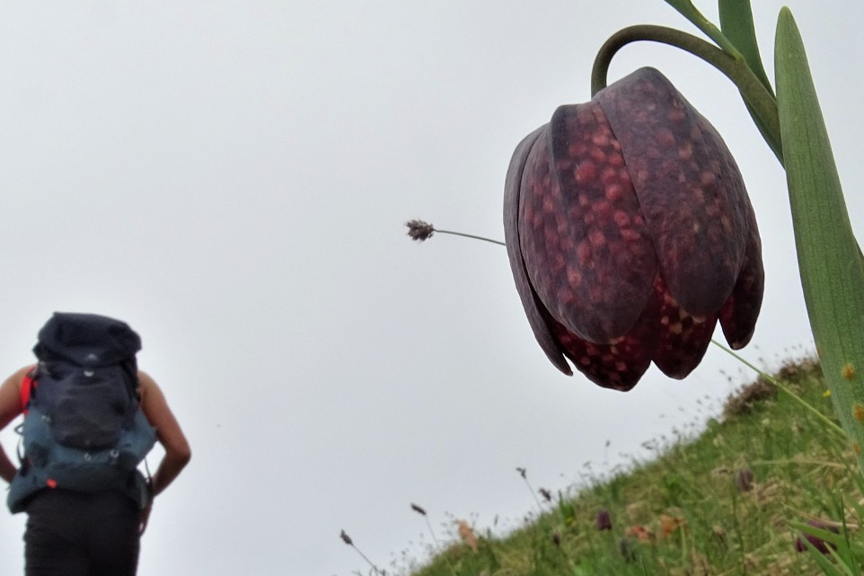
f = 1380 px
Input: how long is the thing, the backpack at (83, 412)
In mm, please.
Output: roughly 612mm
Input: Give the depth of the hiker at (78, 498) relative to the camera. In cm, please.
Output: roughly 480.3cm
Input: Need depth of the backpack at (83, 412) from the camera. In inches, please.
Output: roughly 186.6in
